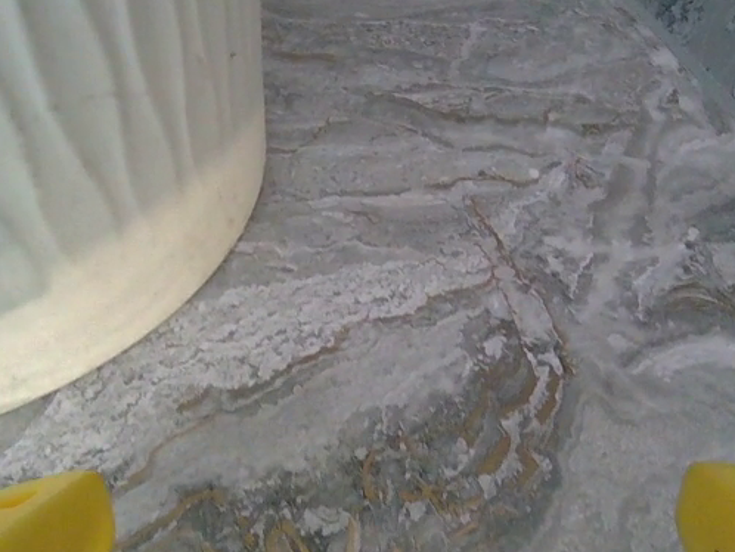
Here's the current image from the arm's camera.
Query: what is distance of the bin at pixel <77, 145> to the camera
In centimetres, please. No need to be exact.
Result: 12 centimetres from the camera.
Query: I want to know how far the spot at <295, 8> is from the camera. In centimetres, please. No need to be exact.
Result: Roughly 30 centimetres.
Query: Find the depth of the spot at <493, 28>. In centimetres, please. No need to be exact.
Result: 30 centimetres from the camera.
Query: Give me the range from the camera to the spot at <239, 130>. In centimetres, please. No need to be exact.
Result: That's 17 centimetres.
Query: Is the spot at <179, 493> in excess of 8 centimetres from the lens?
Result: yes
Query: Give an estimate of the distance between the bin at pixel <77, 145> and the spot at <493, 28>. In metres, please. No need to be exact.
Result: My estimate is 0.25 metres.
